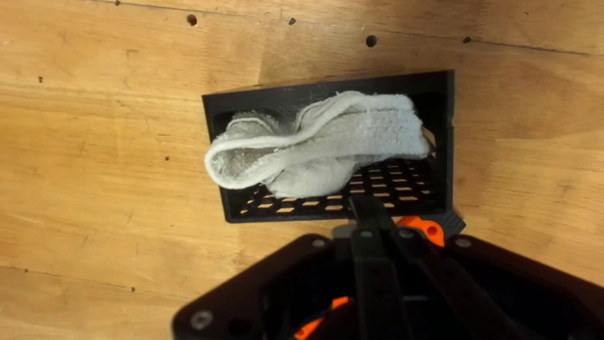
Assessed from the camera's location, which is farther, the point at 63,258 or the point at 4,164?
the point at 63,258

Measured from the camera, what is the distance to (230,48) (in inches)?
12.25

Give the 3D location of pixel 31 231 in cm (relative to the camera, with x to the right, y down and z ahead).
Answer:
(-31.1, 6.8, 39.6)

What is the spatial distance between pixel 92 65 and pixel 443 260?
14.05 inches

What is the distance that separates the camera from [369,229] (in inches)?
5.24

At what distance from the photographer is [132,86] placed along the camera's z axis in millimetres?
332

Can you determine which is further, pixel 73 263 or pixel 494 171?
pixel 73 263

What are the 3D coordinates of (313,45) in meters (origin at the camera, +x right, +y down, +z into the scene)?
(0.008, -0.110, 0.302)

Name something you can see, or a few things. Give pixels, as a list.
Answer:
- black box (447, 180)
- whitish cloth (325, 137)

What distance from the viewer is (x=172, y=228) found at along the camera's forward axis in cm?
37.3

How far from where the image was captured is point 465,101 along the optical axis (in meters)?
0.300

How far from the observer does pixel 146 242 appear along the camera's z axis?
1.253 ft

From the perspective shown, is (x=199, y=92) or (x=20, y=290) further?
(x=20, y=290)

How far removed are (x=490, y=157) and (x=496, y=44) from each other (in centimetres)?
9.6

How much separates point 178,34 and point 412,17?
20.5cm

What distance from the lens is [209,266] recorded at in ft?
1.251

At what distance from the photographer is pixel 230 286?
98 mm

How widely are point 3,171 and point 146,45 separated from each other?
0.732 feet
